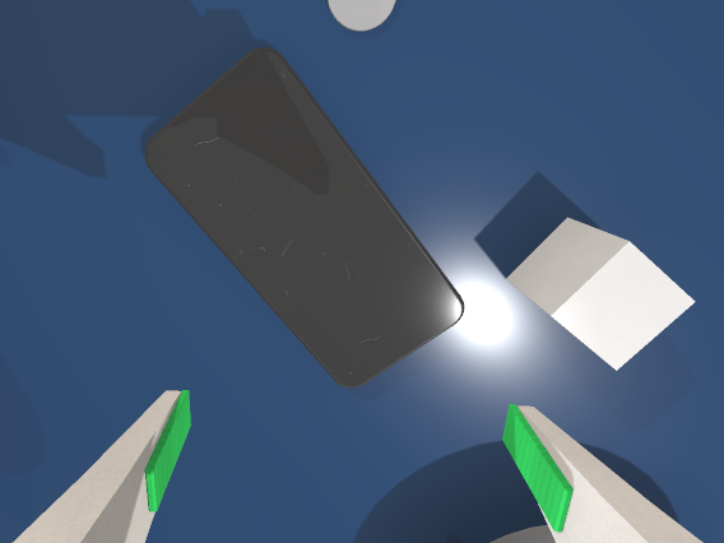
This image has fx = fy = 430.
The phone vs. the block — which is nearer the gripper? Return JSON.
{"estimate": "phone"}
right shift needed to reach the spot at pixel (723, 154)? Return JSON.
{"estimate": true}
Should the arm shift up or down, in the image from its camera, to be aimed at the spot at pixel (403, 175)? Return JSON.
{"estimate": "up"}
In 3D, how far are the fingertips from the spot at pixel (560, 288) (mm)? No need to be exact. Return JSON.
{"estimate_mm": 106}
